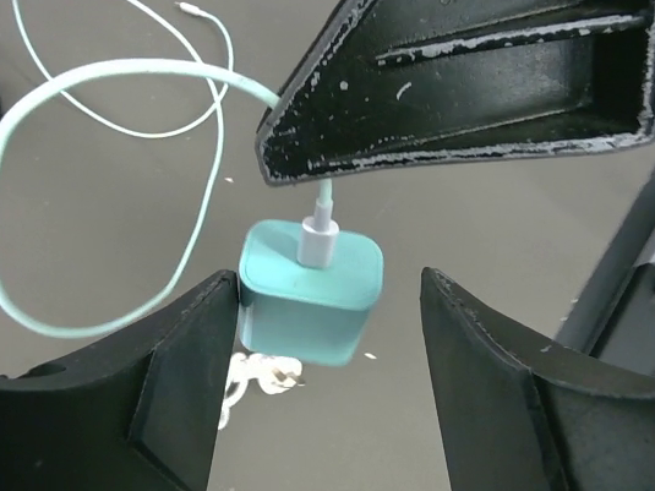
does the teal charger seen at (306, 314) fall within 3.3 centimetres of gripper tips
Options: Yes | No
Yes
